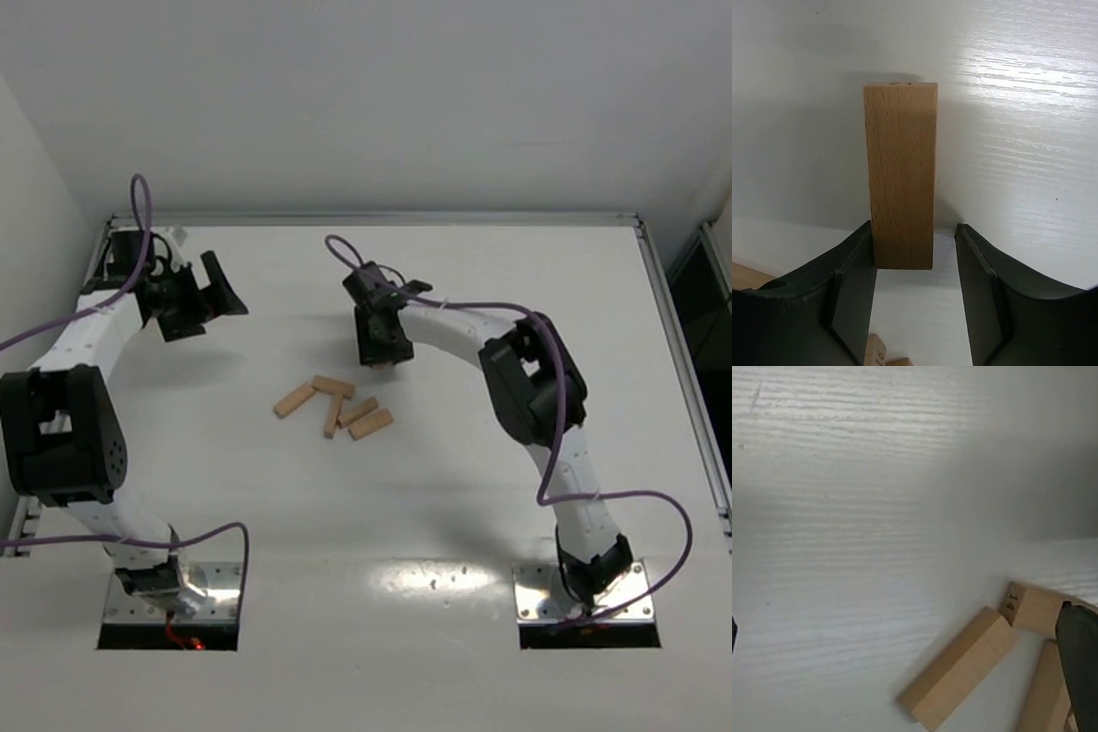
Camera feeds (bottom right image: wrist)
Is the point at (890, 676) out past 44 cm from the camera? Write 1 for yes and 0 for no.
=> 0
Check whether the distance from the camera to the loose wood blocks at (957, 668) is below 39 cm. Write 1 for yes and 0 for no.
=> 1
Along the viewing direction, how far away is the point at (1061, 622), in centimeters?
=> Depth: 14.4 cm.
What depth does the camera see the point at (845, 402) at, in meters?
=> 0.252 m from the camera.
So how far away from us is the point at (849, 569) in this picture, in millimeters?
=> Approximately 275 mm.
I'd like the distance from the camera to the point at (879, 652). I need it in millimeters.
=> Its depth is about 297 mm.
